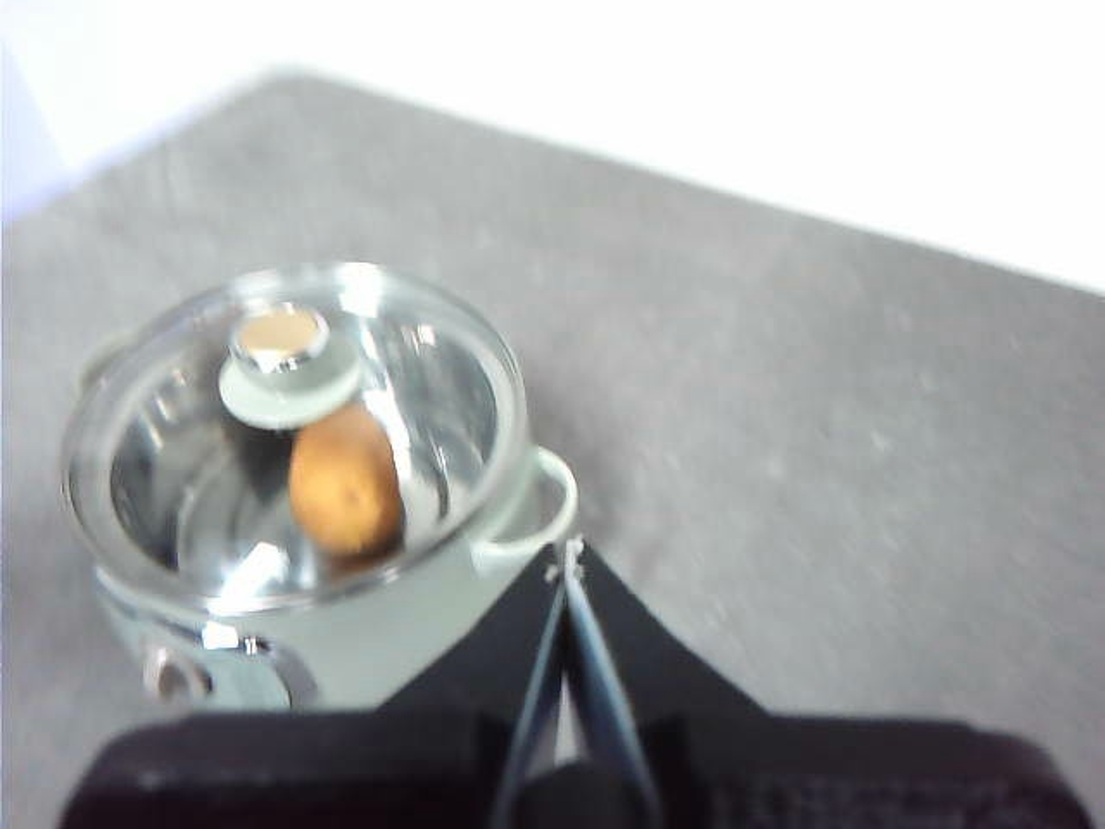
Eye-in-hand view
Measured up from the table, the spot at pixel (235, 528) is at thirty-five millimetres.
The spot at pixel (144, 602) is one hundred twenty-six millimetres above the table.
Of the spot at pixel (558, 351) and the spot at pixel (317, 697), the spot at pixel (317, 697) is higher.
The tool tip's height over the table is three hundred thirty-one millimetres.
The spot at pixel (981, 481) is zero millimetres above the table.
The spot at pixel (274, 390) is one hundred seventy-three millimetres above the table.
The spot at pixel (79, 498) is one hundred twenty-seven millimetres above the table.
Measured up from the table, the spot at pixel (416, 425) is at fifty-seven millimetres.
